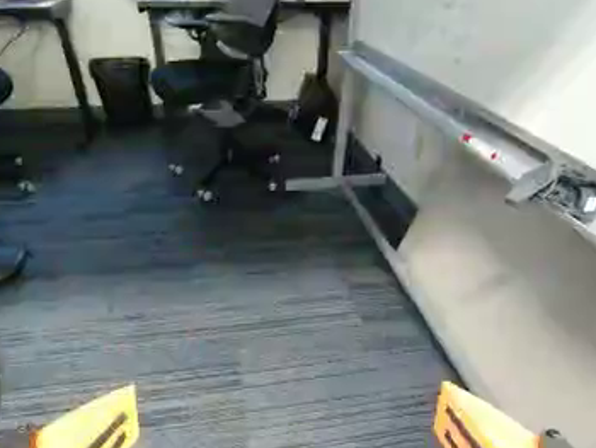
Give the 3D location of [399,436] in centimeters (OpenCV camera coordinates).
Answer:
(28.0, 58.2, 104.7)

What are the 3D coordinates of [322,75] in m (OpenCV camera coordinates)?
(0.168, -1.044, 3.233)

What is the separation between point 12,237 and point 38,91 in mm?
1706

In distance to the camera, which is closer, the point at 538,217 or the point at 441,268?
the point at 538,217

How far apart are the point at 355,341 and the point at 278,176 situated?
1304 mm

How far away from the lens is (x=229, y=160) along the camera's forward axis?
2.391 metres

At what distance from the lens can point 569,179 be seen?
797mm

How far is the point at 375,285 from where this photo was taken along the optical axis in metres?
1.616

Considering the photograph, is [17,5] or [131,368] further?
[17,5]

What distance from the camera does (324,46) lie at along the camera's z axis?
3141mm

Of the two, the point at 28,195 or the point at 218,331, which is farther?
the point at 28,195

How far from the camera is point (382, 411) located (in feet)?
3.662

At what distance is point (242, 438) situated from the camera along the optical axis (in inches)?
39.87

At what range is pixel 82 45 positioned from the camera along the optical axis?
293.8 centimetres

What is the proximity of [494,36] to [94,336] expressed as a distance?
1394mm

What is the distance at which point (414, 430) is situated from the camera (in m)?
1.069

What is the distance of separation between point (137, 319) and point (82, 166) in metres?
1.446

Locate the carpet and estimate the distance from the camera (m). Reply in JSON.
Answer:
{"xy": [225, 339], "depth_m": 1.321}
